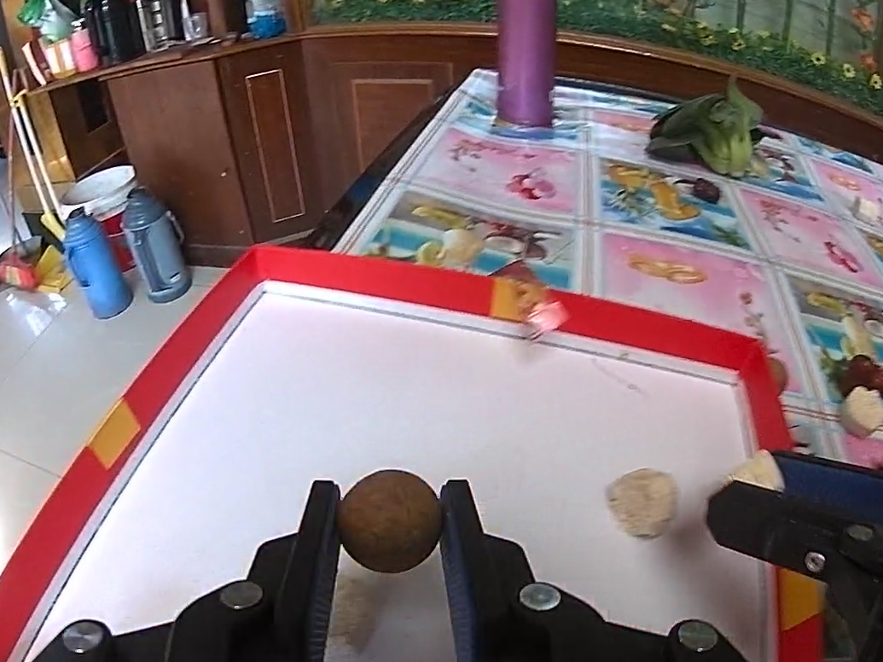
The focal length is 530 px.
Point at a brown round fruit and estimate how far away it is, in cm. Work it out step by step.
Pixel: (389, 518)
Opposite edges: (353, 558), (427, 484)
Span in the image = sqrt((427 - 353)^2 + (558 - 484)^2) = 105 px
Actual span: about 2.3 cm
Depth = focal length * actual span / span in the image = 530 * 2.3 / 105 = 11.6 cm
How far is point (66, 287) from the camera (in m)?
1.717
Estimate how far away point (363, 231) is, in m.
0.325
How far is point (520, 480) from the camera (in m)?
0.189
